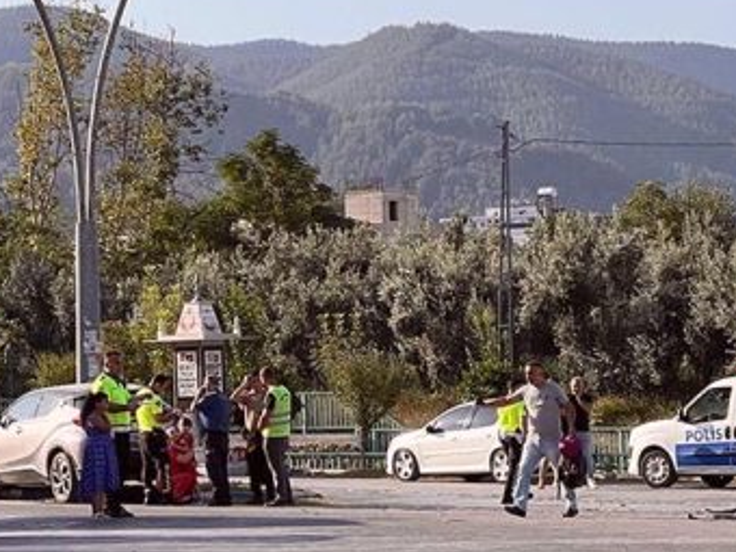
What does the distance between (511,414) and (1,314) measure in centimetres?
4113

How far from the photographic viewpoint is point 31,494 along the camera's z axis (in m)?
36.4

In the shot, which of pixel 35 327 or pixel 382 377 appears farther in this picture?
pixel 35 327

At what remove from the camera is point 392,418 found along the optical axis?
187ft

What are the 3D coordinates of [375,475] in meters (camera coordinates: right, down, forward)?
(0.14, 3.71, 48.52)

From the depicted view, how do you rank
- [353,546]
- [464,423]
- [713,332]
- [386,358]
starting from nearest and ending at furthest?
1. [353,546]
2. [464,423]
3. [386,358]
4. [713,332]

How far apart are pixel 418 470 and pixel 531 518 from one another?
1525 centimetres

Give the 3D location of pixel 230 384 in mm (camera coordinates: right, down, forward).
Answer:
(-2585, 2040, 49241)

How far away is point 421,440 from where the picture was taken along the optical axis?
4509 centimetres

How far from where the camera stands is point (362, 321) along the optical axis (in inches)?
2863

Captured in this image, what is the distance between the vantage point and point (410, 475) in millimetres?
45291

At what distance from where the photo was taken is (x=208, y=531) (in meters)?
26.5

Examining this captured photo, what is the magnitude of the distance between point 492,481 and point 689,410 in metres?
4.14

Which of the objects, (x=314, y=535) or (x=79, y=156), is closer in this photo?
(x=314, y=535)

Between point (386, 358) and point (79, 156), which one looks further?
point (386, 358)

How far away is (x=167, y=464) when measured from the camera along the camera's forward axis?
3327 centimetres

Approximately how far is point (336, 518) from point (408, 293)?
42698 millimetres

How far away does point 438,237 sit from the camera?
256 ft

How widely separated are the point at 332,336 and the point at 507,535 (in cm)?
4083

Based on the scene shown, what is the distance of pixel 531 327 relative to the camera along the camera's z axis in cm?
7106

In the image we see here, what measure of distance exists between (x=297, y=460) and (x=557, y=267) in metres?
20.8

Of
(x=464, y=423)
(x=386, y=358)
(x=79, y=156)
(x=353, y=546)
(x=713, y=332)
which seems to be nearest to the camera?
(x=353, y=546)

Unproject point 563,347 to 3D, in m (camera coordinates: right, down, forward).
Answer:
(5.21, 1.91, 69.08)
